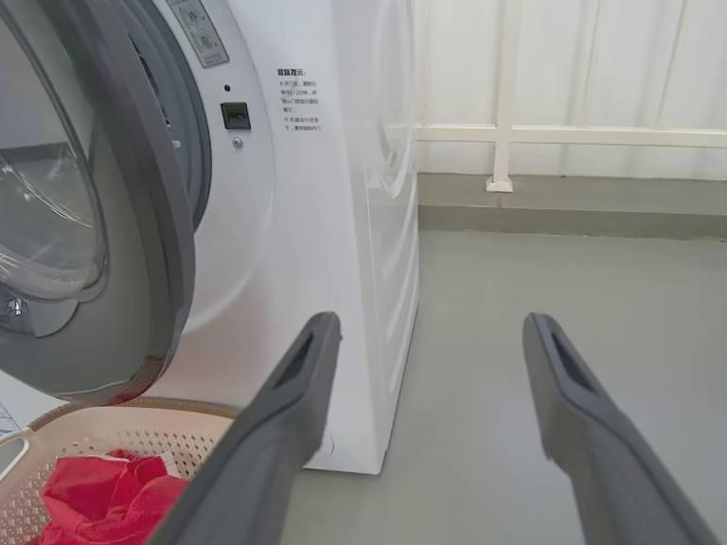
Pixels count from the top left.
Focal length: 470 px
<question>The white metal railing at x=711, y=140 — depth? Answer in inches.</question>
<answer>44.8 inches or so.</answer>
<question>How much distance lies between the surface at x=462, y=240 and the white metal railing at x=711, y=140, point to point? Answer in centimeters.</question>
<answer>Best guess: 71.2 centimeters.</answer>
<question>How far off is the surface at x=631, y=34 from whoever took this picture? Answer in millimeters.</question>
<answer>Estimated at 1148 millimeters.</answer>
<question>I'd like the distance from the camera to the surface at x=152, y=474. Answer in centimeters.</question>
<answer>Approximately 56.5 centimeters.</answer>
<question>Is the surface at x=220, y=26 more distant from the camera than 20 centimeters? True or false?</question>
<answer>True.</answer>
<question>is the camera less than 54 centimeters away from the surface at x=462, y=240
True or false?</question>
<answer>False.</answer>
